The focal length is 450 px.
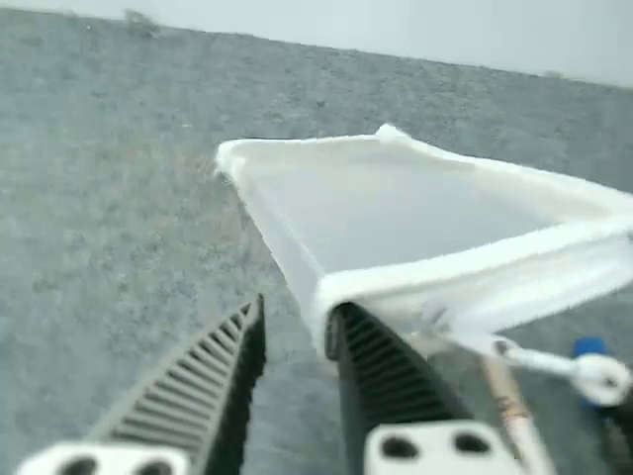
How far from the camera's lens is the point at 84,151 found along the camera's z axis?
13.67 inches

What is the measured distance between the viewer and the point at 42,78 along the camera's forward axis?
0.409 m

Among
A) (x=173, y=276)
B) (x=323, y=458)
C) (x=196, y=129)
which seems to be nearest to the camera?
(x=323, y=458)

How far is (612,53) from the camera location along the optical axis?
46.5 centimetres

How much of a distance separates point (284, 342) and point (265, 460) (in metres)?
0.061

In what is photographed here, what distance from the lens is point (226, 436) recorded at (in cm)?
8.7

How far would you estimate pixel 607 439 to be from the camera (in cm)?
19.6

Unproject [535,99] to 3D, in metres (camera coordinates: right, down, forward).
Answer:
(0.216, -0.142, 0.442)

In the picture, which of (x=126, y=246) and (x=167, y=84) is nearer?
(x=126, y=246)

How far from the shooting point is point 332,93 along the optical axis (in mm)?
431

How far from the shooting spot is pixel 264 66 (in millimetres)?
449

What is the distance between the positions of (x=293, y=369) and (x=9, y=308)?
0.541 feet

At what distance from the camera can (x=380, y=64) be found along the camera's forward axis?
46.6 cm

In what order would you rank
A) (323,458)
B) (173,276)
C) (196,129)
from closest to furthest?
(323,458)
(173,276)
(196,129)

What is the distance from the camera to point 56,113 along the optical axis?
0.378 meters

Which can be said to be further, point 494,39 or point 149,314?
point 494,39

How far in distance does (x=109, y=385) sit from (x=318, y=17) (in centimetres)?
41.4

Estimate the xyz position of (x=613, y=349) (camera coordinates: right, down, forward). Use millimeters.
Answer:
(143, 52, 216)

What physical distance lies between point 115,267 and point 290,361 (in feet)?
0.417

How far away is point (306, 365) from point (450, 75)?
360mm

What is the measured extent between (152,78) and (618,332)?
0.415 m

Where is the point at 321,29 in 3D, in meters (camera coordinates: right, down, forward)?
(0.005, -0.231, 0.484)
